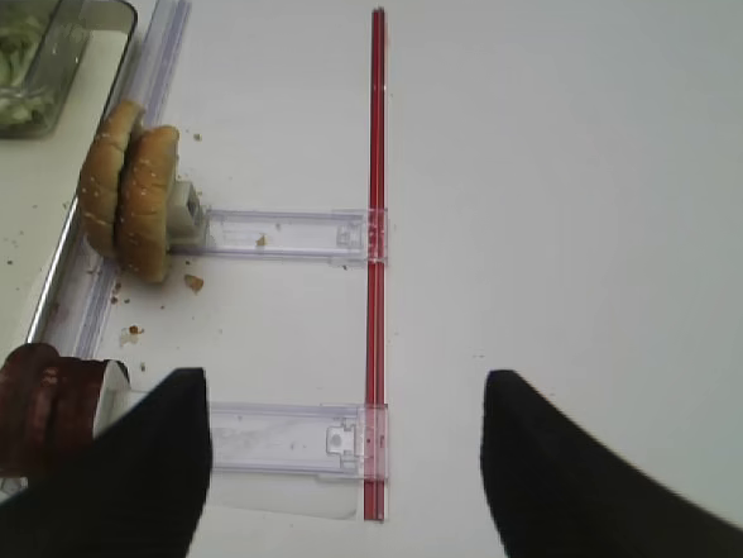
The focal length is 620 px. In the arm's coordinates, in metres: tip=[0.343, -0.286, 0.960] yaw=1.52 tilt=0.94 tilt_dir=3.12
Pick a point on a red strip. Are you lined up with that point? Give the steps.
Red strip: pixel (373, 487)
Where the gripper would land if it went straight down: (359, 549)
Gap right in the image ≈ 0.007 m
Gap up in the image ≈ 0.027 m
Image right, in the arm's axes = (cos(yaw), sin(yaw)) = (cos(1.52), sin(1.52)) = (0.051, 0.999)
Image up, in the arm's axes = (-sin(yaw), cos(yaw)) = (-0.999, 0.051)
Move = gap right * image right + gap up * image up = 0.007 * (0.051, 0.999) + 0.027 * (-0.999, 0.051) = (-0.027, 0.008) m
Target = tip + move = (0.343, -0.286) + (-0.027, 0.008) = (0.316, -0.278) m
Length of the move = sqrt((-0.027)^2 + 0.008^2) = 0.028 m
Lined up (within 0.02 m)? 0.028 >= 0.02, so no
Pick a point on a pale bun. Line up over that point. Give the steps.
Pale bun: pixel (100, 173)
Where the gripper would land if it went straight down: (359, 549)
Gap right in the image ≈ -0.129 m
Gap up in the image ≈ 0.163 m
Image right, in the arm's axes = (cos(yaw), sin(yaw)) = (cos(1.52), sin(1.52)) = (0.051, 0.999)
Image up, in the arm's axes = (-sin(yaw), cos(yaw)) = (-0.999, 0.051)
Move = gap right * image right + gap up * image up = -0.129 * (0.051, 0.999) + 0.163 * (-0.999, 0.051) = (-0.169, -0.121) m
Target = tip + move = (0.343, -0.286) + (-0.169, -0.121) = (0.174, -0.407) m
Length of the move = sqrt((-0.169)^2 + (-0.121)^2) = 0.208 m
Lined up to begin with (within 0.02 m)? 0.208 >= 0.02, so no
